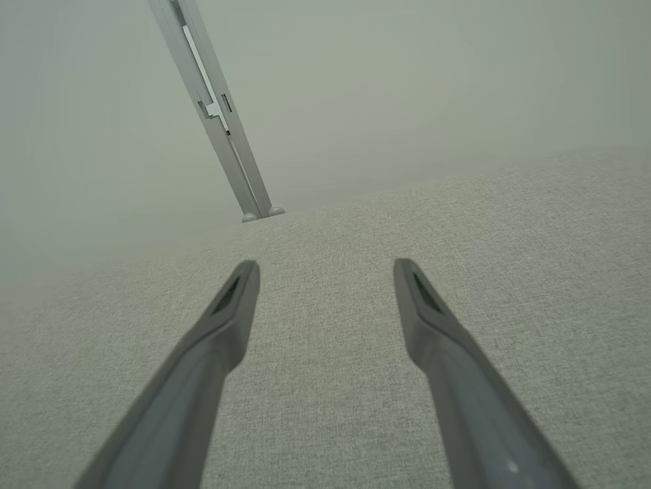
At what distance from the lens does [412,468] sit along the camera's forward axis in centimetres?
16.9

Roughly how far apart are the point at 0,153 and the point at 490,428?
1.02 meters

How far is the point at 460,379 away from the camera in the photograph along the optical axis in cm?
7.0

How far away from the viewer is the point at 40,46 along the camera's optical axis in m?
0.60

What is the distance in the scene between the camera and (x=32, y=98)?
64.2cm

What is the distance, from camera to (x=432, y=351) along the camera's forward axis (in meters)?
0.08

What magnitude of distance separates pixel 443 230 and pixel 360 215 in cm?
10.2

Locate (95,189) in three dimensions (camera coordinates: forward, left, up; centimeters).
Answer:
(75.6, 54.2, 12.8)

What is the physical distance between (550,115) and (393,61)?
355 mm

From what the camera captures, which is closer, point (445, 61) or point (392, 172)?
point (445, 61)

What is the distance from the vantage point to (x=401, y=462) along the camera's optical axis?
171mm

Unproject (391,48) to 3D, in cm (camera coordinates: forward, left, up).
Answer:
(62.4, -12.3, 36.6)

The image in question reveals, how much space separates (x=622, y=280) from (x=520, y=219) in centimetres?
9.8

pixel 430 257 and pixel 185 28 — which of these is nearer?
pixel 430 257

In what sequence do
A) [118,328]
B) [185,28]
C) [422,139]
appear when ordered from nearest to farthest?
1. [118,328]
2. [185,28]
3. [422,139]

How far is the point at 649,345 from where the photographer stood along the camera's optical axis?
0.627 ft

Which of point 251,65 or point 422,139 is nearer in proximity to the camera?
point 251,65

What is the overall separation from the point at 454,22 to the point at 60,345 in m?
0.77

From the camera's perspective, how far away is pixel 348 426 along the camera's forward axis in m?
0.19

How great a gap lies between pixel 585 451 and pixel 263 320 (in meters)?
0.21

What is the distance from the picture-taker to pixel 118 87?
643 millimetres

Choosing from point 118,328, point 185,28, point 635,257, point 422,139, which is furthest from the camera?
point 422,139

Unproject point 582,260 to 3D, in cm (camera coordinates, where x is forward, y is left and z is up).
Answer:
(25.5, -19.3, -1.2)
